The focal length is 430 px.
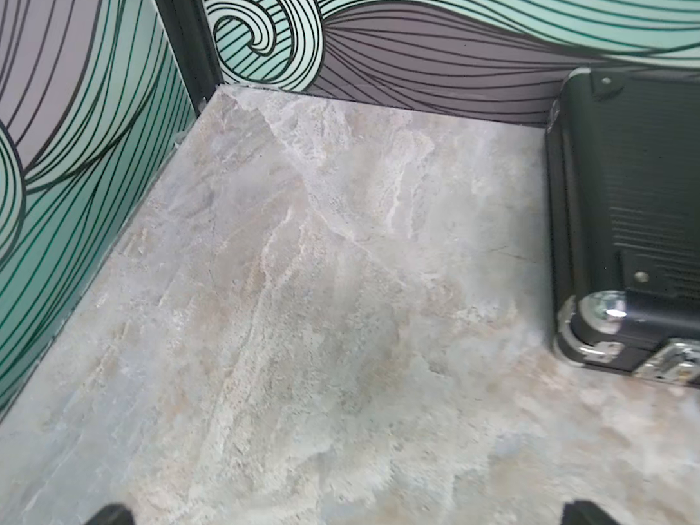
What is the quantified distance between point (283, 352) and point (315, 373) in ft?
0.086

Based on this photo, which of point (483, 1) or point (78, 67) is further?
point (483, 1)

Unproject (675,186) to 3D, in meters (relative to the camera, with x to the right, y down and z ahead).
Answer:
(0.190, -0.041, 0.256)

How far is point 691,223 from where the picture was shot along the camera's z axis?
0.789 ft

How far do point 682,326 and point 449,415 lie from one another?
0.125 meters

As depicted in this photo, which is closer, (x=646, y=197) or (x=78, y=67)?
(x=646, y=197)

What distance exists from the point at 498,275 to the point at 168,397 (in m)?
0.230

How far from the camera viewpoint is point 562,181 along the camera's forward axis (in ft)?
0.973

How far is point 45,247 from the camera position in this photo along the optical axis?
0.321 m

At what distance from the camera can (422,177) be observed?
1.173ft

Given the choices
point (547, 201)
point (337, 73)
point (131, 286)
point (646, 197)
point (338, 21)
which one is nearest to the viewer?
point (646, 197)

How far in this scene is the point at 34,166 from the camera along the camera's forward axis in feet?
0.992

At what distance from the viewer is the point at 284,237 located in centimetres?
33.2

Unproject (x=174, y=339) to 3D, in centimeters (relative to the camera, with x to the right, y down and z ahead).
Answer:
(-11.8, 4.9, 29.0)

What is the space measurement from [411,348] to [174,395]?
151 mm

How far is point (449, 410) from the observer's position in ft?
0.840

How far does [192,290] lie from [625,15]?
0.368 meters

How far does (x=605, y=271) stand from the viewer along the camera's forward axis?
22.8cm

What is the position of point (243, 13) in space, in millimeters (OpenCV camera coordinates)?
(-99, -213, 404)

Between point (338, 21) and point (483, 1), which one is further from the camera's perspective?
point (338, 21)

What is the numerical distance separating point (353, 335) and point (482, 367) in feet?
0.271

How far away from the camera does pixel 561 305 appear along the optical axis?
0.262 meters

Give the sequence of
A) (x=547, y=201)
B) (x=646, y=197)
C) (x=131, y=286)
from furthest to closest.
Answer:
(x=547, y=201)
(x=131, y=286)
(x=646, y=197)
